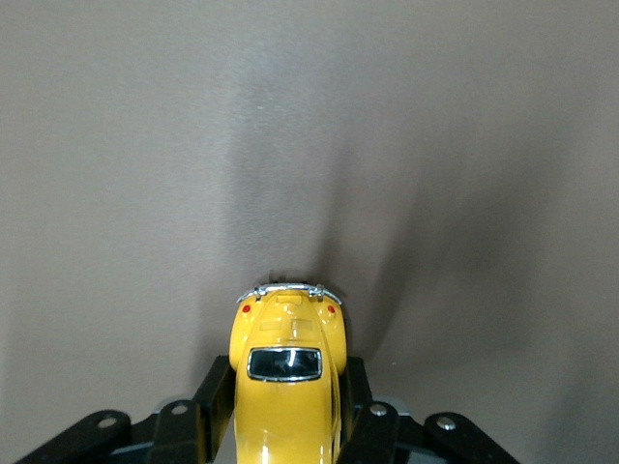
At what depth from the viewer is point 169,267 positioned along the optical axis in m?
0.152

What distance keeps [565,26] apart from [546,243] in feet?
0.260

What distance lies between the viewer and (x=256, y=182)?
0.477ft

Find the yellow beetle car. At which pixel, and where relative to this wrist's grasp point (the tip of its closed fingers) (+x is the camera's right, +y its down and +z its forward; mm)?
(287, 382), offset (2, -12, -37)

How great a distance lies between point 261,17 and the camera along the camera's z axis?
0.136m

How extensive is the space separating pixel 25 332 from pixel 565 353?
226 mm

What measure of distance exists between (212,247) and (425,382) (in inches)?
4.10

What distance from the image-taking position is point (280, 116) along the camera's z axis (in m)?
0.141

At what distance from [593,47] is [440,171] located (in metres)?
0.069

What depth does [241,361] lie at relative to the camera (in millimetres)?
132

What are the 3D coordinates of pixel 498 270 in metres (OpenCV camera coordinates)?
(0.074, 0.014, 0.148)

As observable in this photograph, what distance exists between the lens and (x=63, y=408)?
163mm

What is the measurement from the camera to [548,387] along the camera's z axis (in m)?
0.156

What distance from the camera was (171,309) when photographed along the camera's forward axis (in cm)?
15.4

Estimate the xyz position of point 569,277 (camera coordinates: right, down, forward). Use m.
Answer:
(0.102, 0.017, 0.148)
